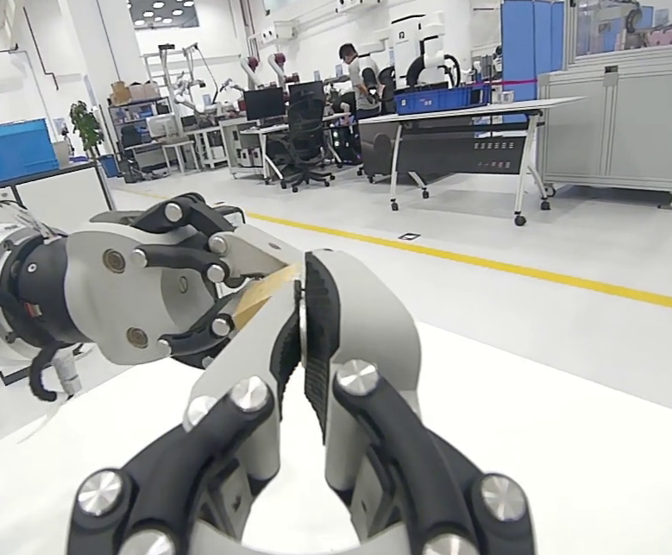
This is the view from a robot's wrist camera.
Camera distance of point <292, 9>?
I'd estimate 7032 mm.
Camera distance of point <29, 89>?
I'd estimate 5702 mm.
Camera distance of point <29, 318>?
I'd estimate 234 mm.
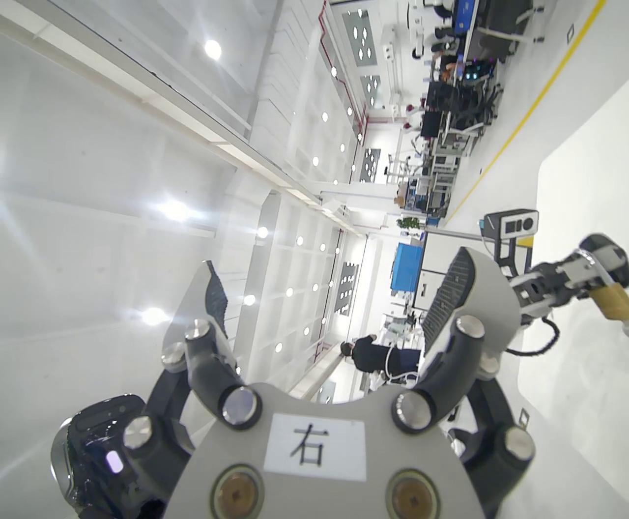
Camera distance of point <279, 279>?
I'd estimate 5206 mm.
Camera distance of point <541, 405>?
I'd estimate 430 mm.
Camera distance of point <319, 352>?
I'd estimate 6845 mm.
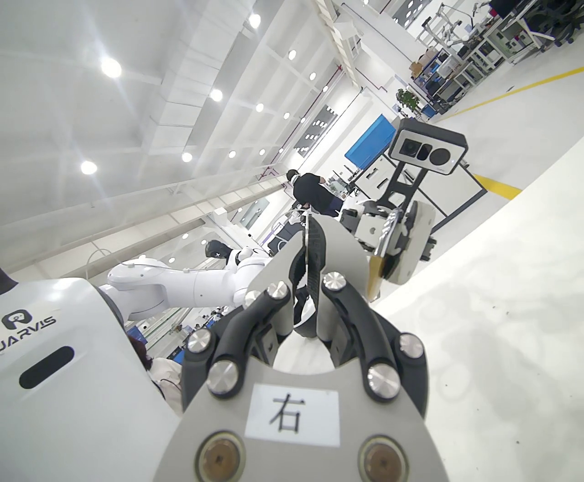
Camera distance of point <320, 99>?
I'd estimate 6112 mm.
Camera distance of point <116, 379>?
I'd estimate 325 mm.
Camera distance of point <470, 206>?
I'd estimate 1829 mm.
